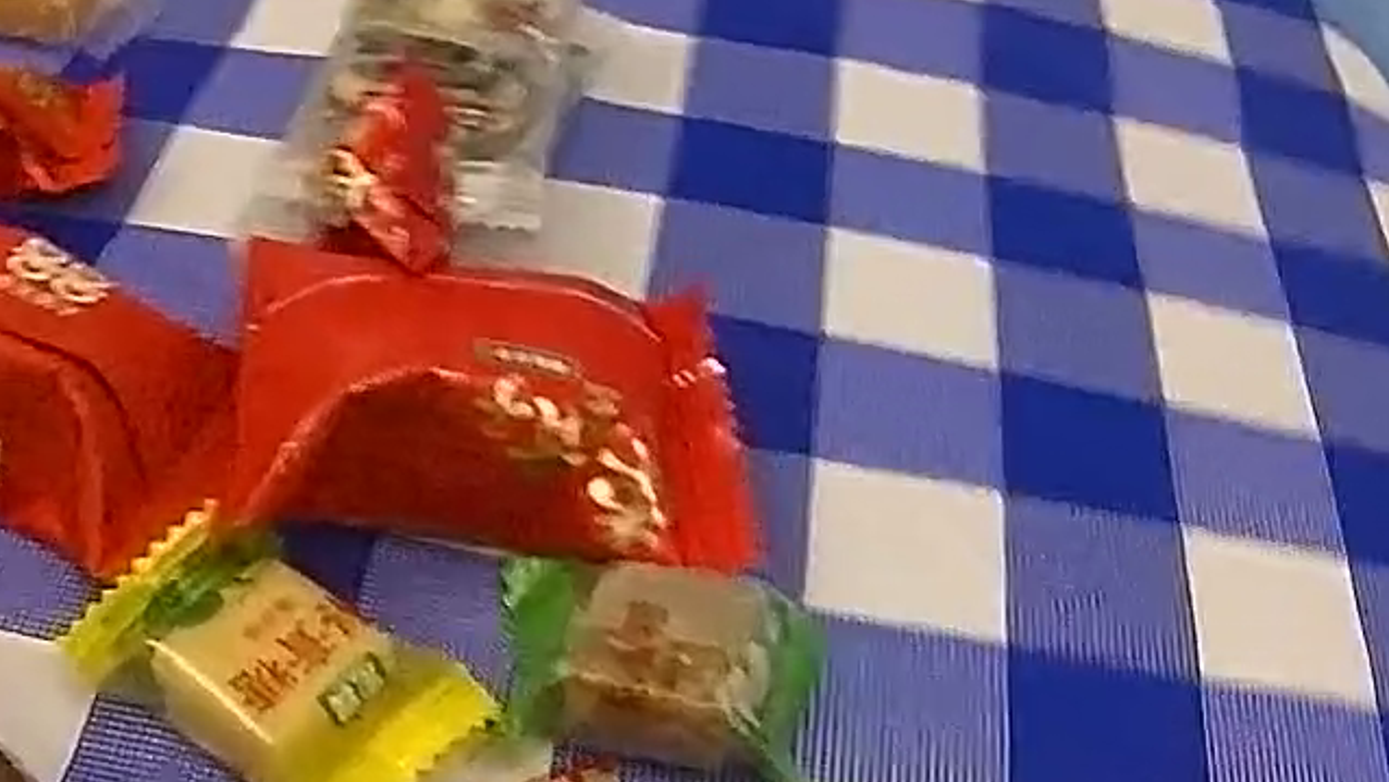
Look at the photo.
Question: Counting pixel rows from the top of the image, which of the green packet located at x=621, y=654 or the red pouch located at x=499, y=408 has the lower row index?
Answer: the red pouch

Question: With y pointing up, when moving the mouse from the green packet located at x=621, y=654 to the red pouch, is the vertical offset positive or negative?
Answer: positive

